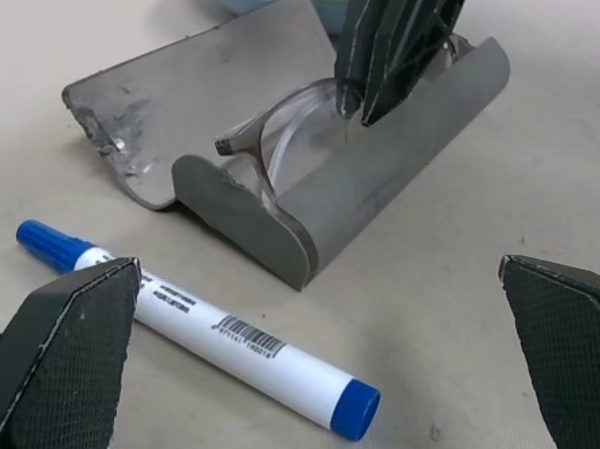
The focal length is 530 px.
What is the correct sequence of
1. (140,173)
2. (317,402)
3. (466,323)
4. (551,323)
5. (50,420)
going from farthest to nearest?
(140,173)
(466,323)
(317,402)
(551,323)
(50,420)

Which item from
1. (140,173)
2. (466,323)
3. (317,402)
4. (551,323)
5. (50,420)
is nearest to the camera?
(50,420)

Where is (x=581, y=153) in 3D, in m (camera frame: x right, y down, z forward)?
(0.111, -0.028, 0.213)

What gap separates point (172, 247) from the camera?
0.166 metres

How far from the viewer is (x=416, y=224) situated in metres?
0.176

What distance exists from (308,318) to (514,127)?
0.134 metres

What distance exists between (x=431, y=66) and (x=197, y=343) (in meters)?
0.148

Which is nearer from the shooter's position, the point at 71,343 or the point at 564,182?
the point at 71,343

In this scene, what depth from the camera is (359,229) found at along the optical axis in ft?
0.552

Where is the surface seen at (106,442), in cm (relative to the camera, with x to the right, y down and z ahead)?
(-3.2, 3.6, 8.5)

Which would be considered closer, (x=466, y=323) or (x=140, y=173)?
(x=466, y=323)

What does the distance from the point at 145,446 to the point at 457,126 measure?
0.530ft

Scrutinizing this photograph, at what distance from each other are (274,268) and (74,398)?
9.0cm

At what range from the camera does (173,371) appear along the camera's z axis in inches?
5.10

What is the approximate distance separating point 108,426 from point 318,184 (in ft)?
0.310

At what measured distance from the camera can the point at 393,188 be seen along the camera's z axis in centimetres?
17.9

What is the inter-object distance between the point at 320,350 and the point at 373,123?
0.276 ft

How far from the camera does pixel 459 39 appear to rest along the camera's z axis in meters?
0.225

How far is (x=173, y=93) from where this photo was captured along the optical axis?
204mm

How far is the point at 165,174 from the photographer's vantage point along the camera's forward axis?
0.614 ft

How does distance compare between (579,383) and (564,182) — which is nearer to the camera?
(579,383)

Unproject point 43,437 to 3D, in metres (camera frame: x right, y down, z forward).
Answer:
(-0.031, 0.026, 0.062)

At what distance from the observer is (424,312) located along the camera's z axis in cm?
14.7
